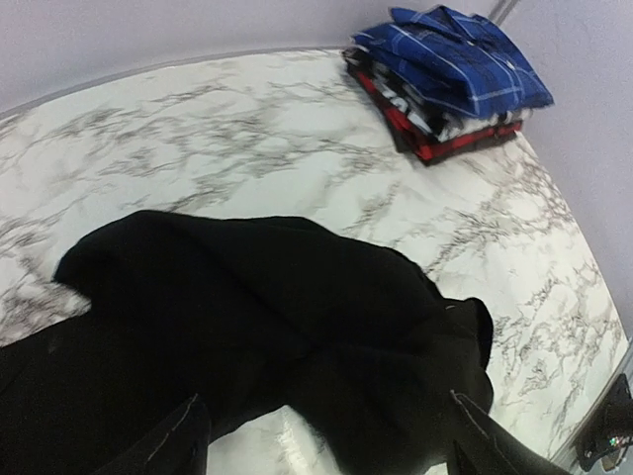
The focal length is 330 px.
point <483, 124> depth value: 385 mm
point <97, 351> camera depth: 190 mm
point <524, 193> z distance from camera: 481 mm
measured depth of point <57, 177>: 294 mm
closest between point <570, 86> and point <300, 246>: point <300, 246>
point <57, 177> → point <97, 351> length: 234 mm
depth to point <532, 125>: 571 mm
